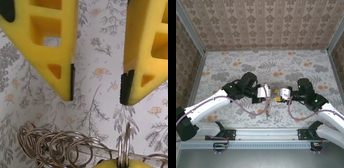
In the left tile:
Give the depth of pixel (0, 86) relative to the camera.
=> 16.4 inches
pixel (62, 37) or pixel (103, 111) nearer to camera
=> pixel (62, 37)
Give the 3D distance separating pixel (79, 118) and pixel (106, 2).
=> 9.6 inches
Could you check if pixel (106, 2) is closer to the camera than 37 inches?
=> yes
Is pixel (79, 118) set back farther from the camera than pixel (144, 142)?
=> yes
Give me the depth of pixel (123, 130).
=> 12.0 inches
